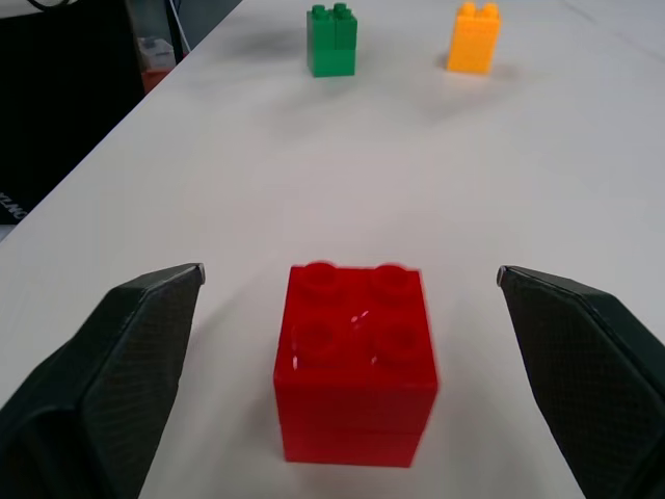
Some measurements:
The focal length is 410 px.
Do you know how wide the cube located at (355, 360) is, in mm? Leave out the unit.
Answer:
31
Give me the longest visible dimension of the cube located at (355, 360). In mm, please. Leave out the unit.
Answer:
48
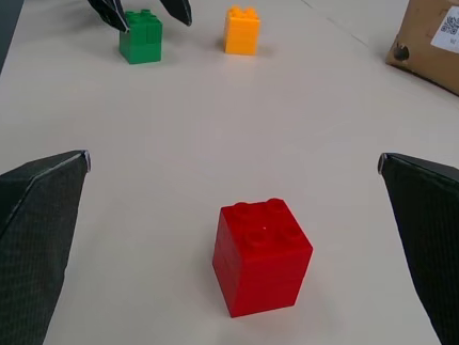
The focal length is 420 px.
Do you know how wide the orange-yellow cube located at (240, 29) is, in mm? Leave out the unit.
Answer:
33
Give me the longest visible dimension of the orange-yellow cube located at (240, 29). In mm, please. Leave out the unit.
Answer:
47
